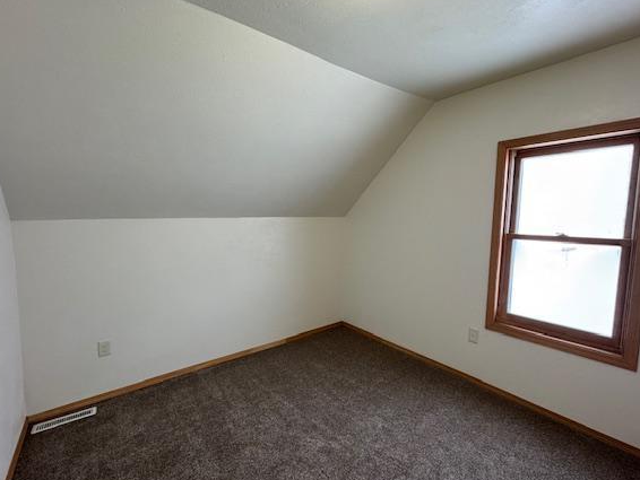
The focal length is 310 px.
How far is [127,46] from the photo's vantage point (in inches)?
56.0

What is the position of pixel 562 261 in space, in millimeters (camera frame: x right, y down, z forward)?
(1635, 146, 2142)

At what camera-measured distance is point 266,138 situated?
2.21 m

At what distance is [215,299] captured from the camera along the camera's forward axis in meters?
2.76

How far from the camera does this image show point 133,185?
207 cm

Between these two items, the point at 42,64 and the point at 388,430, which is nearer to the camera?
the point at 42,64

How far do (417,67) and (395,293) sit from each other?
78.1 inches

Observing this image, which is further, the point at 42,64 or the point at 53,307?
the point at 53,307

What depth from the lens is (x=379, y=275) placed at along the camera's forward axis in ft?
10.8

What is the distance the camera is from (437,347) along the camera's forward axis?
2.78m

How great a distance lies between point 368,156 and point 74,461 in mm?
2903

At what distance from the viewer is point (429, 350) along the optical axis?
285 centimetres

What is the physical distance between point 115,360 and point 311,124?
2.24 metres

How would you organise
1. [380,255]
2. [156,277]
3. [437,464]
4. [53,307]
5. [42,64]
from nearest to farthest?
1. [42,64]
2. [437,464]
3. [53,307]
4. [156,277]
5. [380,255]

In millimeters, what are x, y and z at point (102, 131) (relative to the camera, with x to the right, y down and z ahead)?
(-1180, -587, 1693)

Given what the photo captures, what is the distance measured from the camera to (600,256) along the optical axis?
1965 millimetres

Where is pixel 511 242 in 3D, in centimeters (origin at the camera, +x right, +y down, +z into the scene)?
(141, 2, 234)

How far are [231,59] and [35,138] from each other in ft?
3.50

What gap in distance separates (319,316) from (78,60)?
2977mm

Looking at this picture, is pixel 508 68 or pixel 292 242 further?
pixel 292 242

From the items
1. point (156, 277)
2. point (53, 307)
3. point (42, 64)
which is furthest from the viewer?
point (156, 277)

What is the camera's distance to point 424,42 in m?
1.74

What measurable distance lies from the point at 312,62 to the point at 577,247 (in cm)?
205
